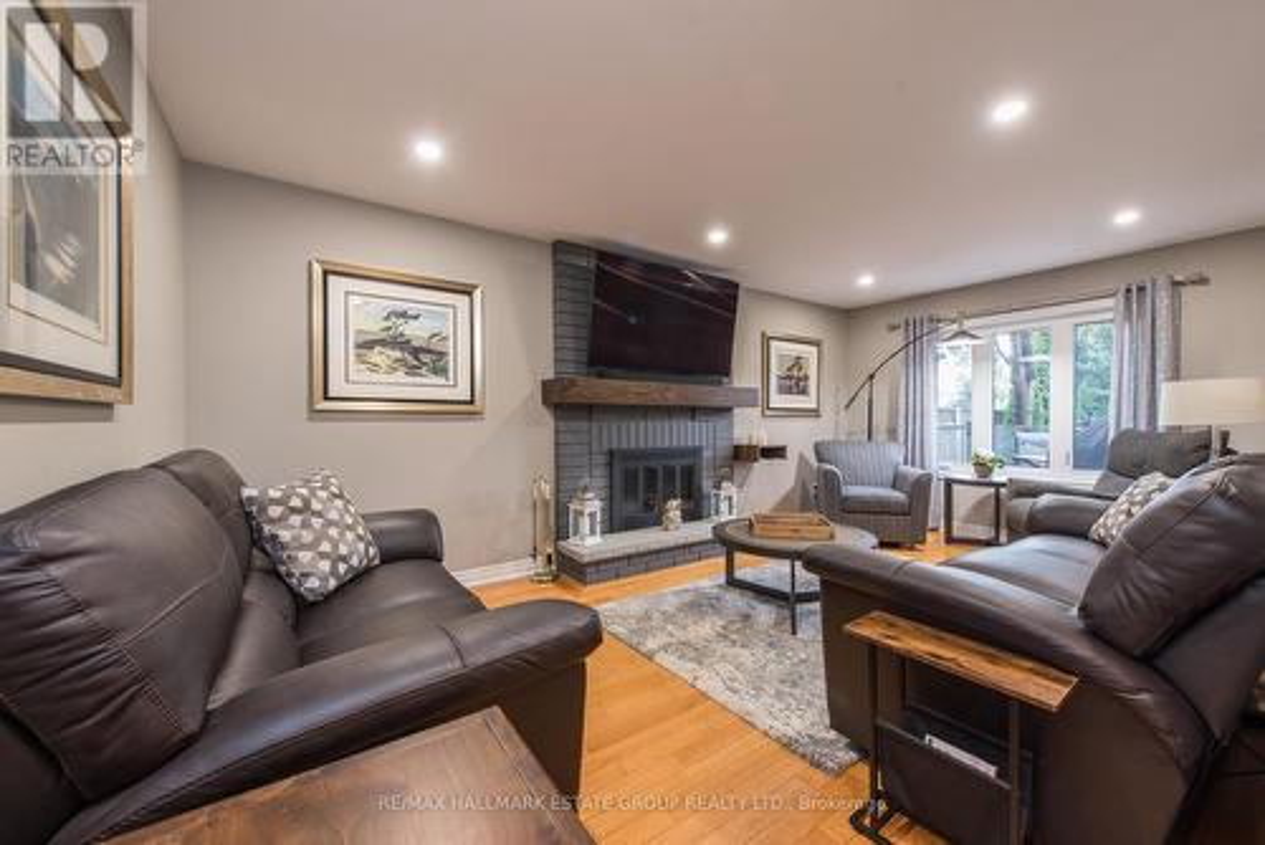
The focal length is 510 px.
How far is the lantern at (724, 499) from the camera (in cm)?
432.0
